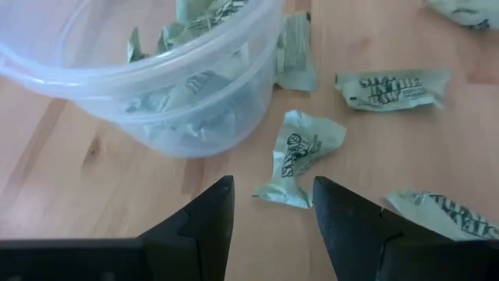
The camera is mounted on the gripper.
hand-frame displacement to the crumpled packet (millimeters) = 15 right / 7 up / 23 forward
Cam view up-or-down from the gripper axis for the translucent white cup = up
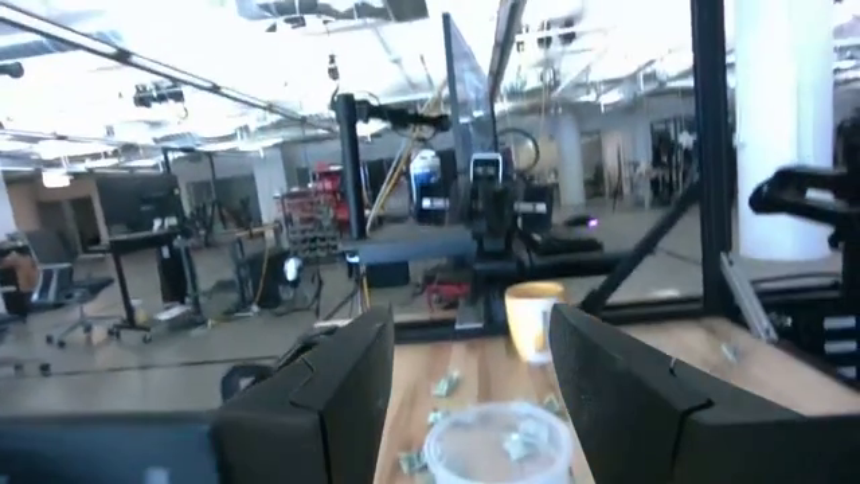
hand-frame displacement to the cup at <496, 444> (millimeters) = 41 right / 219 down / 184 forward
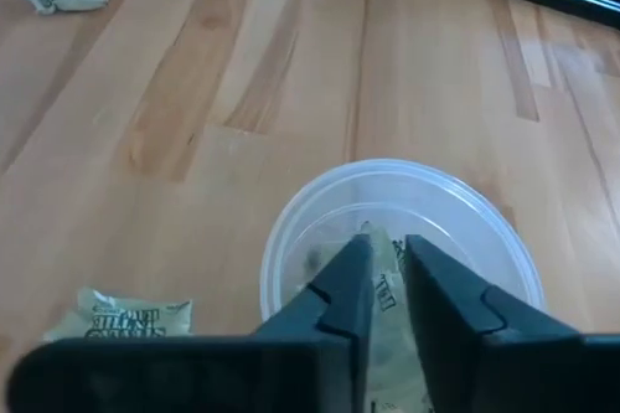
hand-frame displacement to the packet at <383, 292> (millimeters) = 2 left / 31 down / 29 forward
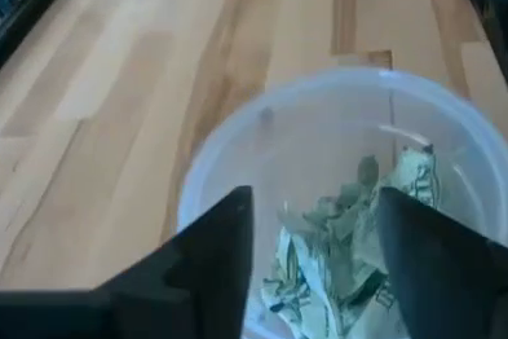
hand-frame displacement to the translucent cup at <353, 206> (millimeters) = 19 right / 28 down / 48 forward
